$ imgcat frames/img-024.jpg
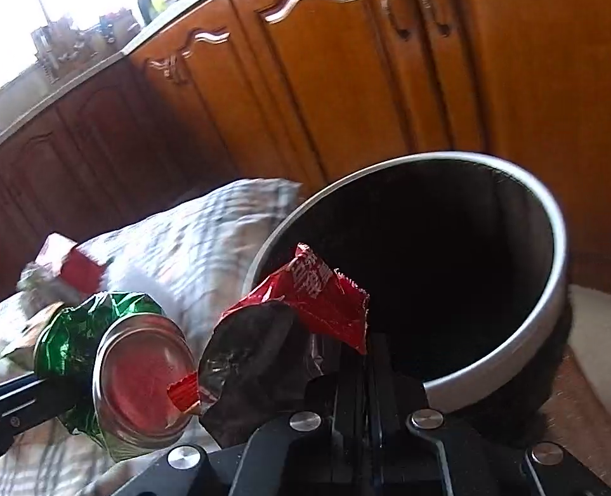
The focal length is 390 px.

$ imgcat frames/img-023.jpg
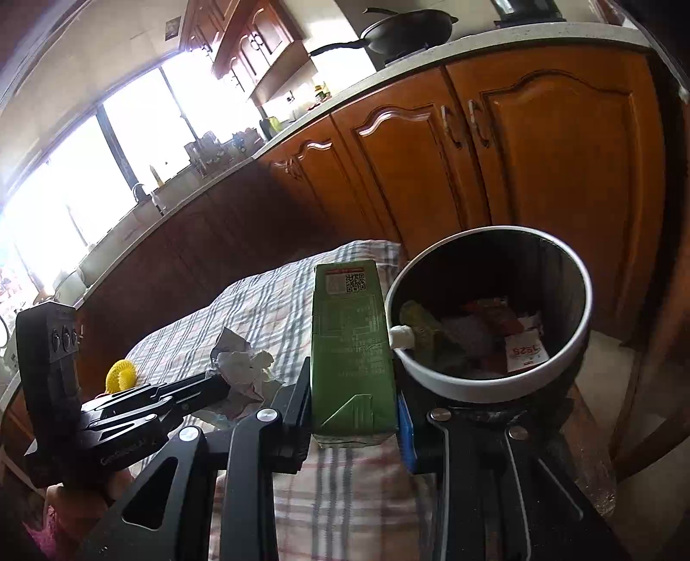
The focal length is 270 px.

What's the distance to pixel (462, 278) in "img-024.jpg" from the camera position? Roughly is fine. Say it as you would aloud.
thirty-two centimetres
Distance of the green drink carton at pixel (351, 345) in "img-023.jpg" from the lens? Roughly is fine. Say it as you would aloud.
eleven centimetres
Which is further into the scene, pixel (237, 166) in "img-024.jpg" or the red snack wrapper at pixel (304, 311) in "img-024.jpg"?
pixel (237, 166) in "img-024.jpg"
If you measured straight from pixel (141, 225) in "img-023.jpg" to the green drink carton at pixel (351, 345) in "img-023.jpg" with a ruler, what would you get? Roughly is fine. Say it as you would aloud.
two hundred sixteen centimetres
